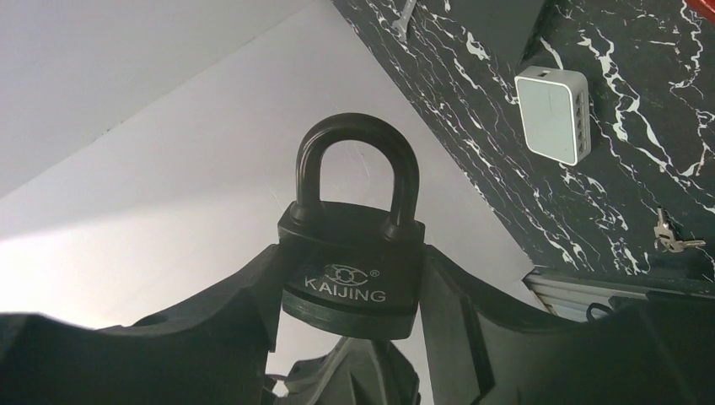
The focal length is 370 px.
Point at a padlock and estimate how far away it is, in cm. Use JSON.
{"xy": [351, 290], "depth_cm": 13.5}
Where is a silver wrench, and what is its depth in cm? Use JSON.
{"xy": [400, 24], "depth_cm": 55.4}
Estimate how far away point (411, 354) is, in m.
0.725
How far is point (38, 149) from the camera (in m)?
0.682
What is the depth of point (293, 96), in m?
0.757
